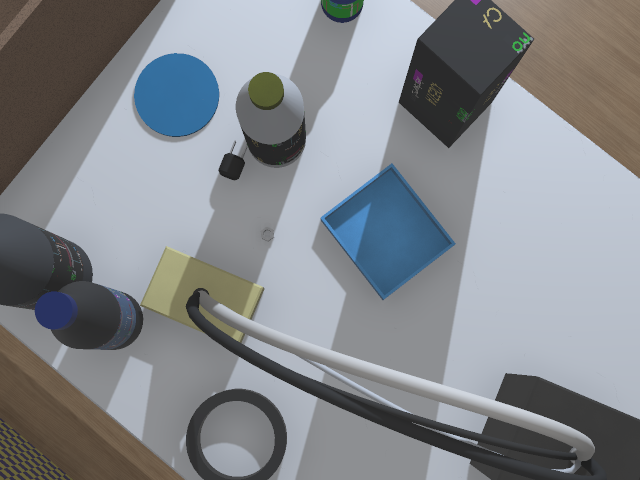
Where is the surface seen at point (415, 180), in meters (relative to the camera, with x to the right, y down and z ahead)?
(0.099, -0.061, 1.042)

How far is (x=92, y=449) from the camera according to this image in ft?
5.315

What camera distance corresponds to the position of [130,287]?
1.030m

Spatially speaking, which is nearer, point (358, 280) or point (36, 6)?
point (36, 6)

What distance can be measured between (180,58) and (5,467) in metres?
0.702

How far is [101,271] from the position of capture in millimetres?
1032

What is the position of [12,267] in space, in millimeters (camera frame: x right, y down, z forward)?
(-248, 22, 815)

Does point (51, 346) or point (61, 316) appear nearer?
point (61, 316)

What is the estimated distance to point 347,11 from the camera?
102.7 centimetres

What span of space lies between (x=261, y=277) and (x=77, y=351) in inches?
7.90

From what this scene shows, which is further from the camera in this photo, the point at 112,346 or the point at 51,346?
the point at 51,346

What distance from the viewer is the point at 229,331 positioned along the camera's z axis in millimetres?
996

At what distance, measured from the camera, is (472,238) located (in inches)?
40.74

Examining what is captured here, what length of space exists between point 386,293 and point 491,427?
16.8cm

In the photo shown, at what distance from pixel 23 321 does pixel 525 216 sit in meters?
0.524

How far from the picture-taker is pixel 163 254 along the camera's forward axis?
39.58 inches

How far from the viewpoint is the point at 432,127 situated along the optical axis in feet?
3.370
